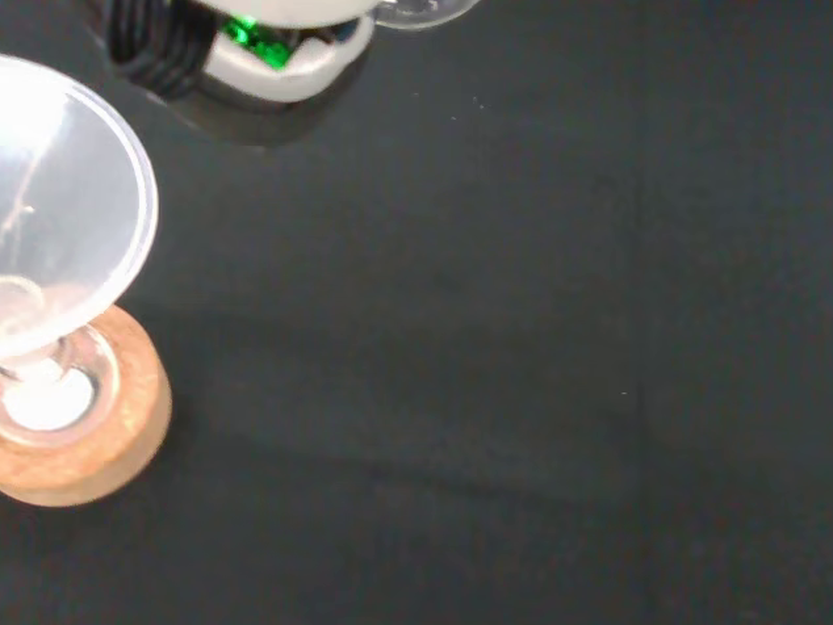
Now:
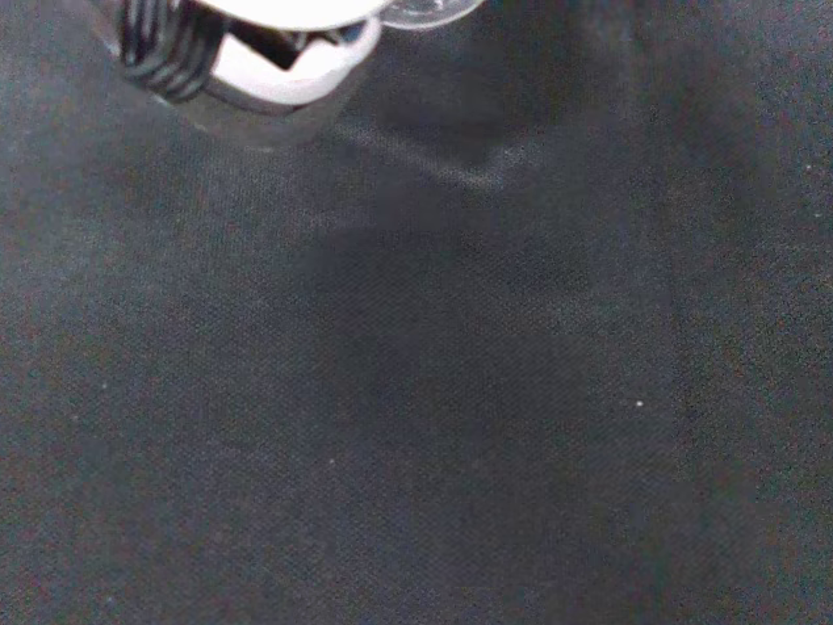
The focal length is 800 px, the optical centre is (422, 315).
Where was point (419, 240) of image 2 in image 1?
[557, 314]
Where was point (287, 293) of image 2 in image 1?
[505, 324]
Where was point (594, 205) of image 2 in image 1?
[624, 313]
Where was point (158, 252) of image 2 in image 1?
[458, 301]
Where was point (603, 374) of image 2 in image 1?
[621, 375]
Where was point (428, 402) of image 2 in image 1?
[556, 373]
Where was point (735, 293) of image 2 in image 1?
[673, 355]
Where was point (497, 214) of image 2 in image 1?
[587, 310]
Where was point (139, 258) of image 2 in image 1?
[451, 301]
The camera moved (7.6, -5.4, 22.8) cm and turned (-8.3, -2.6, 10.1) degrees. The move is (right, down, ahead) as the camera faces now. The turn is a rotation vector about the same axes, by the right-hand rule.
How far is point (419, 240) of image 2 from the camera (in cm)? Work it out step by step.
Same point in image 1: (557, 314)
Lens distortion: small
With the camera's turn undone = (557, 314) rotated by (8.3, 2.6, -10.1) degrees = (584, 170)
Disparity in x = 584 - 419 = 165 px
Pixels from centre = 584 - 422 = 162 px
Depth = (focal length * move right - pixels from centre * move ahead) / disparity = (800 * 7.6 - 162 * 22.8) / 165 = (6080 - 3693.6) / 165 = 2386.4 / 165 = 14.5 cm
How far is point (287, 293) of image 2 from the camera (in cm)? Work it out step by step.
Same point in image 1: (505, 324)
Lens distortion: small
With the camera's turn undone = (505, 324) rotated by (8.3, 2.6, -10.1) degrees = (533, 190)
Disparity in x = 533 - 287 = 246 px
Pixels from centre = 533 - 422 = 111 px
Depth = (focal length * move right - pixels from centre * move ahead) / disparity = (800 * 7.6 - 111 * 22.8) / 246 = (6080 - 2530.8) / 246 = 3549.2 / 246 = 14.4 cm
